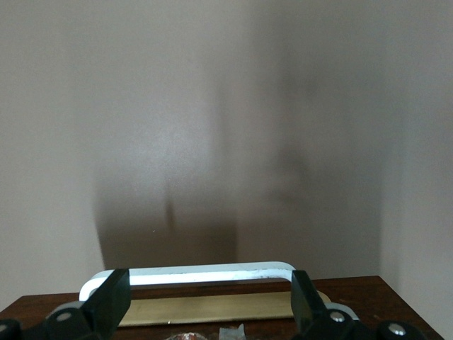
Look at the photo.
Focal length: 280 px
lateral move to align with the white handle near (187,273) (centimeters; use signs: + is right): -2.0
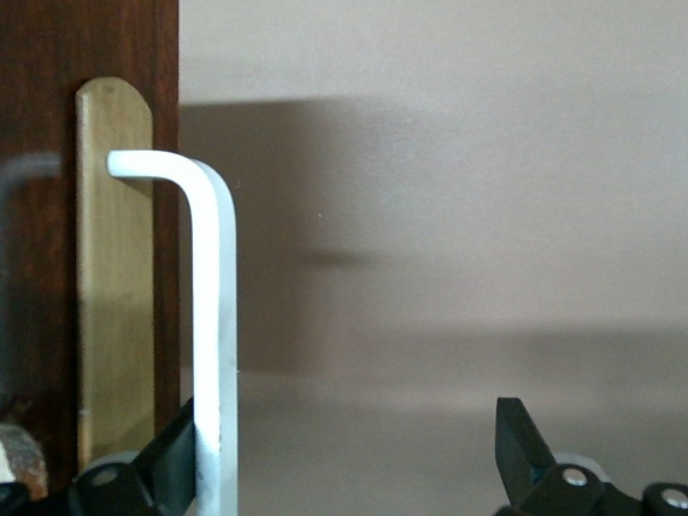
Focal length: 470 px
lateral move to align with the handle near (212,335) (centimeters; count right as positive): -3.7
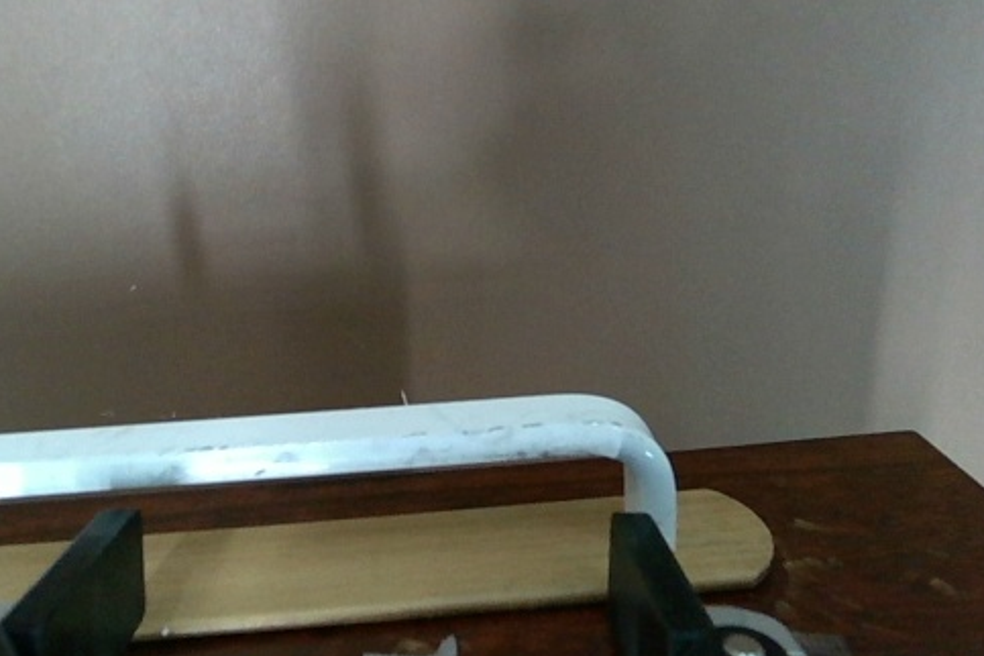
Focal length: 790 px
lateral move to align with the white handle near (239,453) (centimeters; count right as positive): -2.4
